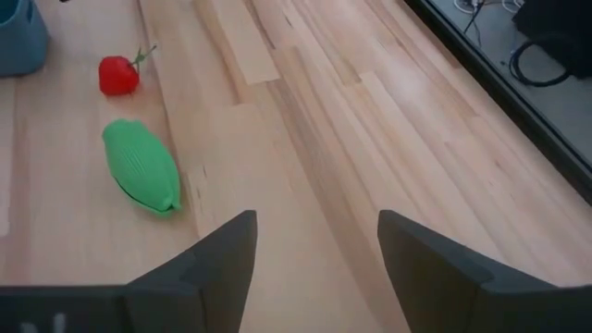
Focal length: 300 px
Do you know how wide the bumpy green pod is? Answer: 4.6 cm
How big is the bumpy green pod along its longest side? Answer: 9.2 cm
